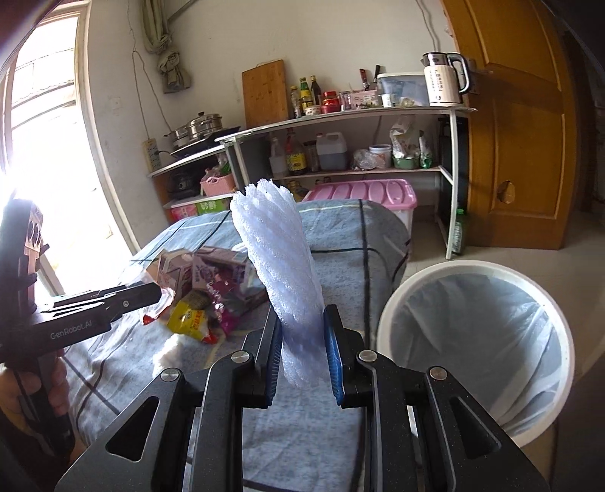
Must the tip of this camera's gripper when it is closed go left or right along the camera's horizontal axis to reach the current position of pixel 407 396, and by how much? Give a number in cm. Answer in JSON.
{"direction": "right", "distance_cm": 3.4}

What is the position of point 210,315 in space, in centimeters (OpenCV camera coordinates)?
(-11.6, 7.7, 27.4)

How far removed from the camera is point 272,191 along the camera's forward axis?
0.109 meters

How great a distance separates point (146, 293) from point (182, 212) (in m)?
1.468

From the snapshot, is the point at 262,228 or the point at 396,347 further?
the point at 396,347

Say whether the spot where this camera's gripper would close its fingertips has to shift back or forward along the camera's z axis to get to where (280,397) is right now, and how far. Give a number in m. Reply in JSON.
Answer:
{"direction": "forward", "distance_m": 0.041}

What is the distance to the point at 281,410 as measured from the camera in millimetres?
159

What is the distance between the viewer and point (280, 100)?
1160 millimetres

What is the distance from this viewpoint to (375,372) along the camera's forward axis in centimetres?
6.7

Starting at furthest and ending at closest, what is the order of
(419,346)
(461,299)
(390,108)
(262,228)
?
(390,108) > (419,346) > (461,299) > (262,228)

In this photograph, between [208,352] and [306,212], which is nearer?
[208,352]

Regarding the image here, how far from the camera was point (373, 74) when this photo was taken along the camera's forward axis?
967mm

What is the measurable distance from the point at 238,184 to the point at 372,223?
2.923 feet

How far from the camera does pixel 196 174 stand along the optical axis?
1315 millimetres

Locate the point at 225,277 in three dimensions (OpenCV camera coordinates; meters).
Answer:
(-0.086, 0.025, 0.254)

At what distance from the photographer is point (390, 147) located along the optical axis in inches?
42.76

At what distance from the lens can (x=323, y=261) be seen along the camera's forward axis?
32.1 centimetres

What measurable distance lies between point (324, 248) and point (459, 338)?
252 mm

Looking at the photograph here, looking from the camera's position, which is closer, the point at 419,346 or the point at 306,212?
the point at 419,346

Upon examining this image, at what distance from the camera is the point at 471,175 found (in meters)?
0.844

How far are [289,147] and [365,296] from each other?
1167 millimetres

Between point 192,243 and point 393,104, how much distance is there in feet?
2.962

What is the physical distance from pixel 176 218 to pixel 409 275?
58.79 inches

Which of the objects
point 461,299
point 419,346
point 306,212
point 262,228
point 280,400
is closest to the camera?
point 262,228

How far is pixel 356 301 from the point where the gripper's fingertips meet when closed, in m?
0.130

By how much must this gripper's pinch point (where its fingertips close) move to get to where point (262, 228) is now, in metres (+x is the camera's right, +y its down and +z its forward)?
(-0.018, -0.048, -0.027)

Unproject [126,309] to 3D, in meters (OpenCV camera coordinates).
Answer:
(-0.132, 0.041, 0.136)
